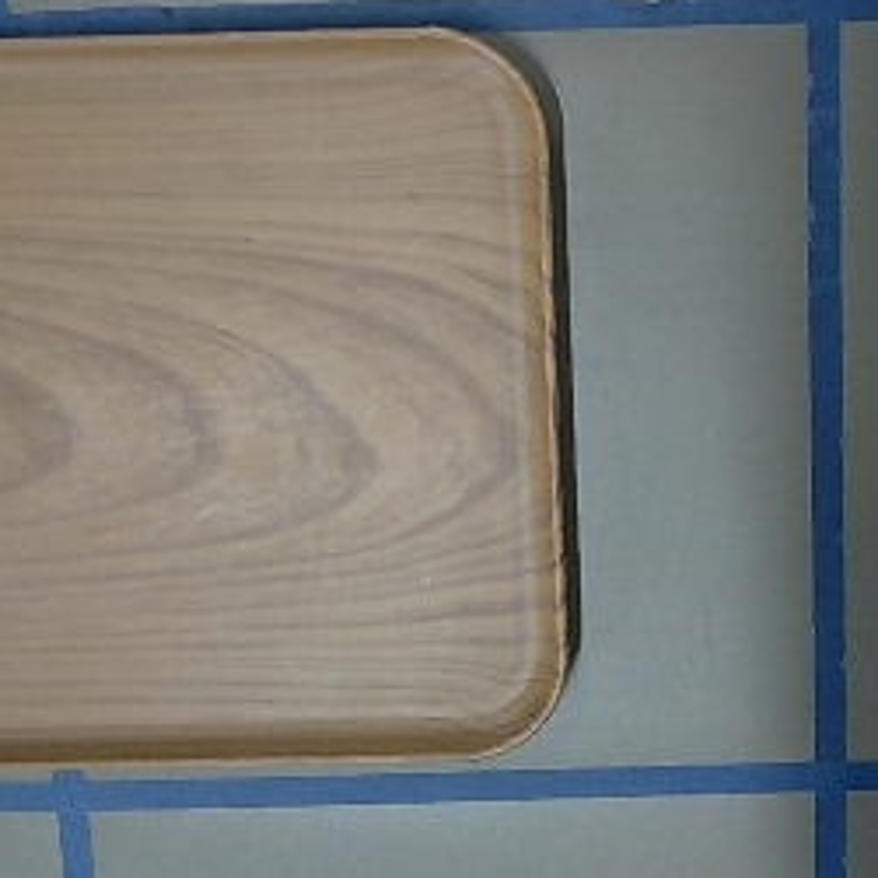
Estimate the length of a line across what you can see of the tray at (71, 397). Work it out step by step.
Real size ≈ 22.4 cm
Opposite edges: (46, 44), (62, 761)
Apparent size = sqrt((62 - 46)^2 + (761 - 44)^2) = 717 px
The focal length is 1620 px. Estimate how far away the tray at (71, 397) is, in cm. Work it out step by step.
Depth = focal length * real size / apparent size = 1620 * 22.4 / 717 = 50.6 cm
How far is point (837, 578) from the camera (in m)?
0.503
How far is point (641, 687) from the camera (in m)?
0.510
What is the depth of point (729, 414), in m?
0.493
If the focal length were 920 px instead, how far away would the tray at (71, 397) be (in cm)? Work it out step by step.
Depth = focal length * real size / apparent size = 920 * 22.4 / 717 = 28.7 cm
